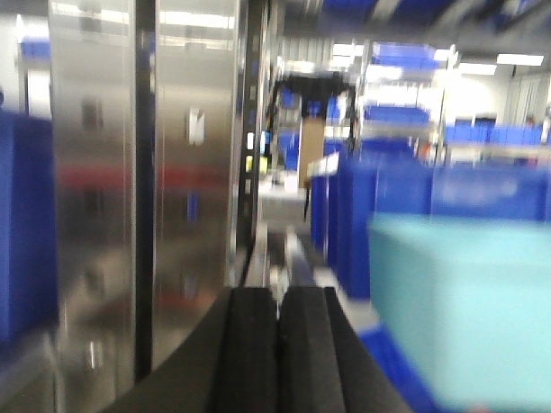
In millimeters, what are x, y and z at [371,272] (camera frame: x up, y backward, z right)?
(-75, -515, 110)

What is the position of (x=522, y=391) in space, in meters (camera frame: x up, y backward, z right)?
(-0.126, -0.313, 0.169)

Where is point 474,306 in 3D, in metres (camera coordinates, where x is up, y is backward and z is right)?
(-0.068, -0.309, 0.135)

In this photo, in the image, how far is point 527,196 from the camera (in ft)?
1.736

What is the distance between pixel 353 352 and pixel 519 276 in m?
0.264

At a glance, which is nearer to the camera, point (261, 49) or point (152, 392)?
point (152, 392)

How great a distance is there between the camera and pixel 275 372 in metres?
0.084

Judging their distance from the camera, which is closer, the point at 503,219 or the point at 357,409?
the point at 357,409

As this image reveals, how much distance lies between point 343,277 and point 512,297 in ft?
0.942

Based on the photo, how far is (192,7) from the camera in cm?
24.6

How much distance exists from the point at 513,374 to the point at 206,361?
0.300 meters

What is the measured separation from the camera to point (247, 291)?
0.360 feet

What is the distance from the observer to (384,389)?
0.254ft

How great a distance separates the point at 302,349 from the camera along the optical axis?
0.288 feet

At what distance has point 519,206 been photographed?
0.527m

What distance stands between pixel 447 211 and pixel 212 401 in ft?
1.622

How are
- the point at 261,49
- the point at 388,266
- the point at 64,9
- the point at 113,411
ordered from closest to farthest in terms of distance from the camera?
the point at 113,411
the point at 64,9
the point at 388,266
the point at 261,49

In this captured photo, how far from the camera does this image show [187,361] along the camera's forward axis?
0.083 metres

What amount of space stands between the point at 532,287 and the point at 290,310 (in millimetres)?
268

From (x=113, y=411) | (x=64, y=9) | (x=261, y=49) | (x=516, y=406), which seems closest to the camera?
(x=113, y=411)

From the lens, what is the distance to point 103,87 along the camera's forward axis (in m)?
0.243

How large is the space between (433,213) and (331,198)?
5.67 inches

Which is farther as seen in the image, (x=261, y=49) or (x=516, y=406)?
(x=261, y=49)
